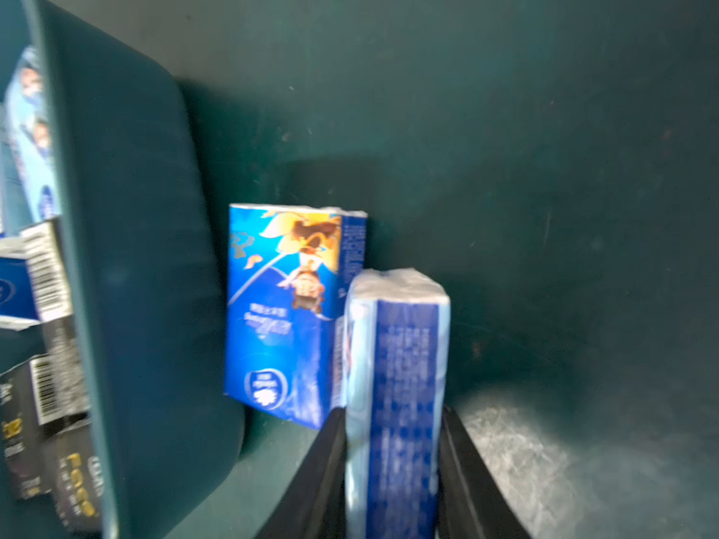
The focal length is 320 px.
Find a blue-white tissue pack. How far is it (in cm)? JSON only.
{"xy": [398, 306], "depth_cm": 7.4}
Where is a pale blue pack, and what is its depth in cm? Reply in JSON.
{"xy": [297, 248], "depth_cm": 11.5}
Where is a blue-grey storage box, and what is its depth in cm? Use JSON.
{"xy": [142, 262], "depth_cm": 12.7}
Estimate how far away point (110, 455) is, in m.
0.10
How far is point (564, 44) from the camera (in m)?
0.11
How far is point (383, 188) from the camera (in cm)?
13.4
